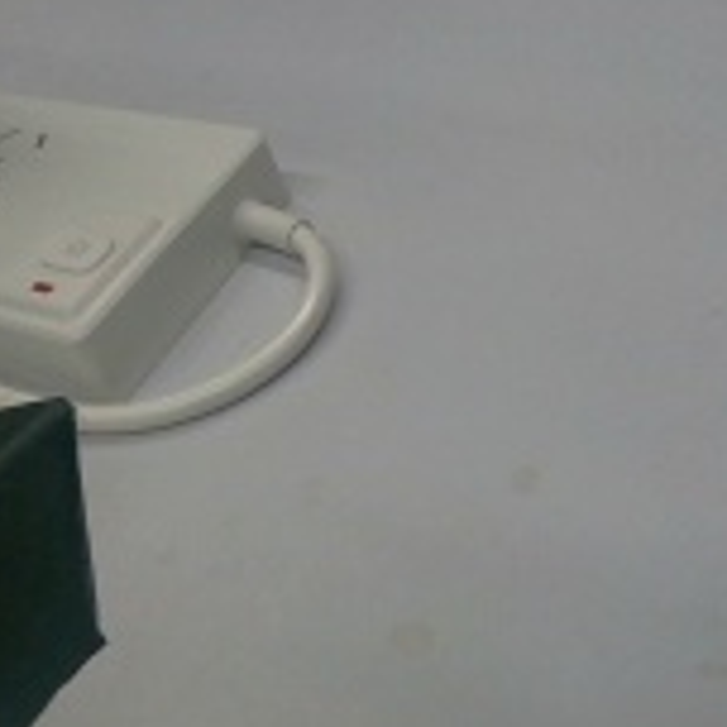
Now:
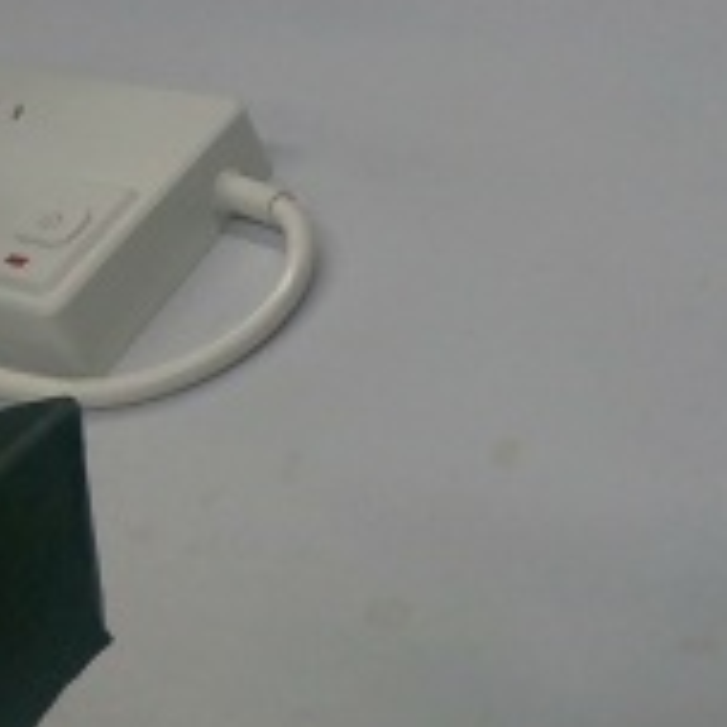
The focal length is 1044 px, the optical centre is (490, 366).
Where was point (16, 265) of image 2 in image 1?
[42, 292]
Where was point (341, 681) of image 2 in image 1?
[365, 703]
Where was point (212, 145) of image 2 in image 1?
[234, 175]
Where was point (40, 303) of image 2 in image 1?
[65, 330]
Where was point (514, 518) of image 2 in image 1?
[533, 543]
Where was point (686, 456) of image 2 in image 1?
[701, 482]
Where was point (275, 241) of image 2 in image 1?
[295, 269]
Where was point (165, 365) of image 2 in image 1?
[187, 391]
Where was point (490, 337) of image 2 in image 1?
[507, 364]
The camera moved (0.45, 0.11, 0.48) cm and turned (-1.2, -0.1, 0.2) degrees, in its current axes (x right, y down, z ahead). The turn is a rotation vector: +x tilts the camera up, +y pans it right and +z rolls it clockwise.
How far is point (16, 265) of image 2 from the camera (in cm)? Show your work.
Match in image 1: (42, 292)
Lens distortion: small
Corrected for the turn = (42, 292) rotated by (1.2, 0.1, -0.2) degrees = (43, 272)
Parallax in x = 43 − 16 = 27 px
Pixels from centre = 43 − 490 = -447 px
Depth = (focal length × move right − pixels from centre × move ahead) ÷ parallax = (1044 × 0.45 − (-447) × 0.48) ÷ 27 = (469.8 − (-214.56)) ÷ 27 = 684.36 ÷ 27 = 25.3 cm
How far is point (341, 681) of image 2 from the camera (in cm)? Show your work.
Match in image 1: (365, 703)
Lens distortion: small
Corrected for the turn = (365, 703) rotated by (1.2, 0.1, -0.2) degrees = (369, 679)
Parallax in x = 369 − 341 = 28 px
Pixels from centre = 369 − 490 = -121 px
Depth = (focal length × move right − pixels from centre × move ahead) ÷ parallax = (1044 × 0.45 − (-121) × 0.48) ÷ 28 = (469.8 − (-58.08)) ÷ 28 = 527.88 ÷ 28 = 18.9 cm
